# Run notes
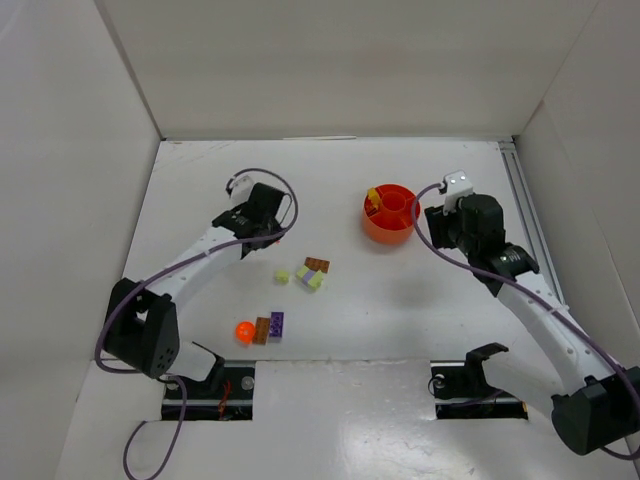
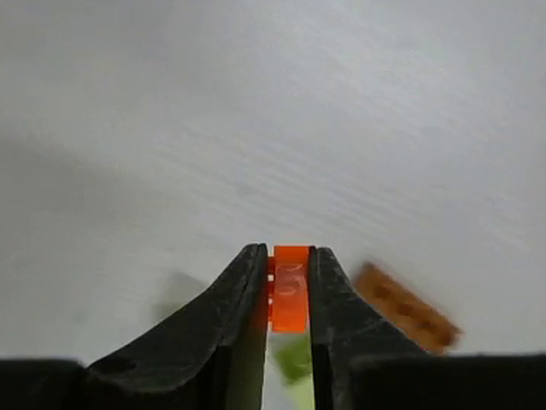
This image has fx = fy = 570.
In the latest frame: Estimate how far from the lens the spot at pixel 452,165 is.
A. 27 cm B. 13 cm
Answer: A
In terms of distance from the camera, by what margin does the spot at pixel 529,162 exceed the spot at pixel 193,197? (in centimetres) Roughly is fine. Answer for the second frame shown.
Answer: 4 cm
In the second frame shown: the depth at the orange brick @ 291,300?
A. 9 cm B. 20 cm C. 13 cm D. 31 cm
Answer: C
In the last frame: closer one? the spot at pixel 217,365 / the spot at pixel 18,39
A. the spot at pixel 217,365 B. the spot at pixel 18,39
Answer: A
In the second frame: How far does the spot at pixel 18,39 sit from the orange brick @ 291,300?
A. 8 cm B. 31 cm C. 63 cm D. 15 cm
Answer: D
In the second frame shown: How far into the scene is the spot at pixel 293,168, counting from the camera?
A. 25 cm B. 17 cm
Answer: A
